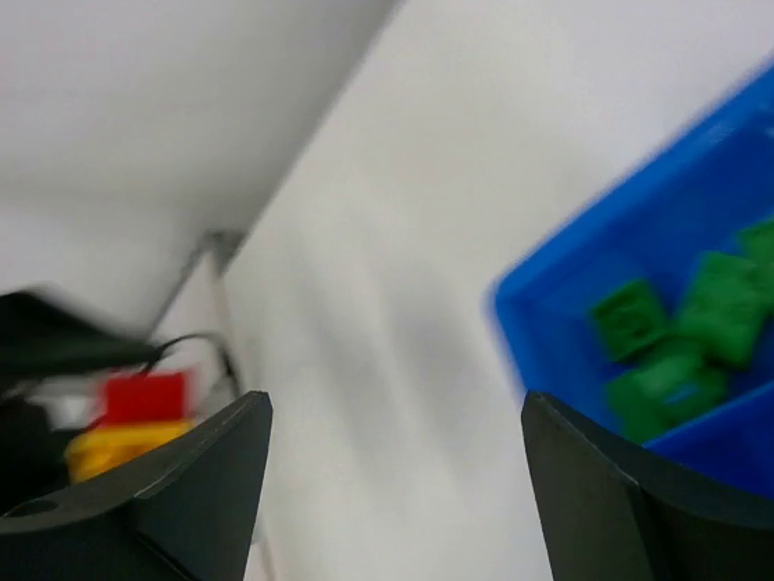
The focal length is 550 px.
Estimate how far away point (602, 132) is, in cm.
32.8
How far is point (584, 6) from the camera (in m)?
0.36
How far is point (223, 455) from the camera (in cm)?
10.9
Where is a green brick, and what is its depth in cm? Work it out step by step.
Pixel: (724, 309)
Endpoints: (707, 355), (743, 258)
Apparent size = √((743 − 707)² + (355 − 258)²) = 103 px
Actual size ≈ 4.5 cm
Distance from the camera = focal length × actual size ÷ apparent size = 550 × 4.5 ÷ 103 = 24.0 cm
